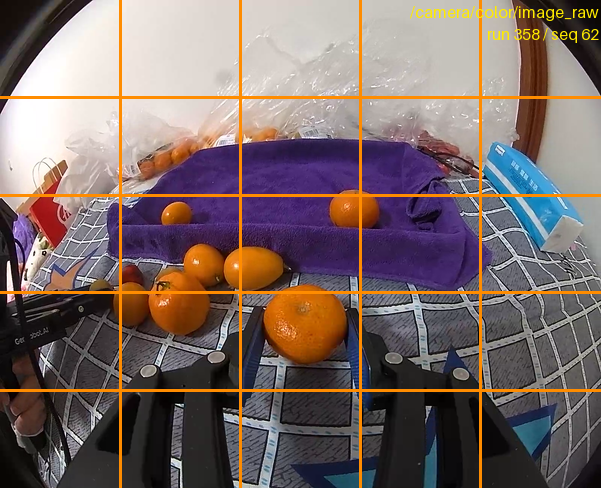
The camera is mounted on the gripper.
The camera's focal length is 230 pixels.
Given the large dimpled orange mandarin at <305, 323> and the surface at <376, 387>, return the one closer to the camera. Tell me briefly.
The surface at <376, 387>, it seems.
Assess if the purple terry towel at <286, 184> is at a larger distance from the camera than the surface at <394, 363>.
Yes
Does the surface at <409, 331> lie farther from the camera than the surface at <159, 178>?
No
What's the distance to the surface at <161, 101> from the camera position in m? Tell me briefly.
Around 0.382 m.
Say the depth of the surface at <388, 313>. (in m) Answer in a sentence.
I'd estimate 0.141 m.
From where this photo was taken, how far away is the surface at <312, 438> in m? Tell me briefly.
Estimated at 0.091 m.
